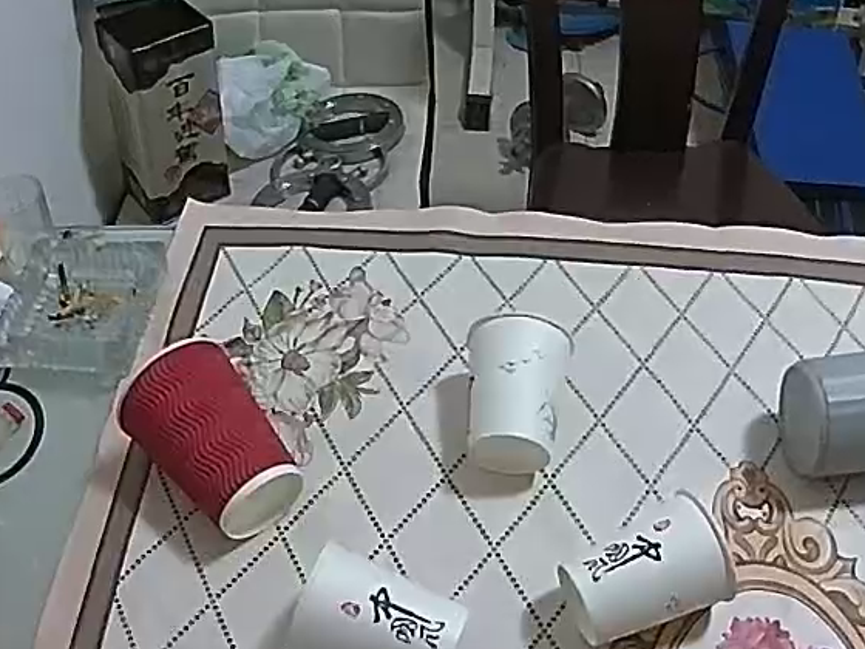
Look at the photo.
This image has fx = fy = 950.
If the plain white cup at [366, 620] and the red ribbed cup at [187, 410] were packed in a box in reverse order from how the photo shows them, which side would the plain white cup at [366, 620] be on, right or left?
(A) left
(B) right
A
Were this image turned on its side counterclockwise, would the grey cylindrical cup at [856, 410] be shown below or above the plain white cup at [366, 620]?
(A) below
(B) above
B
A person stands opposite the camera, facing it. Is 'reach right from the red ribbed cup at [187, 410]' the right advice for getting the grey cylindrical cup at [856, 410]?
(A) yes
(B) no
B
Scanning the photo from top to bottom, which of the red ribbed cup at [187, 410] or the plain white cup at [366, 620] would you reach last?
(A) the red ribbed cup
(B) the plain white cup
B
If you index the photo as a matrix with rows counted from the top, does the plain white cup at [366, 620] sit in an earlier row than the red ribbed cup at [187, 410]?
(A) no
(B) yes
A
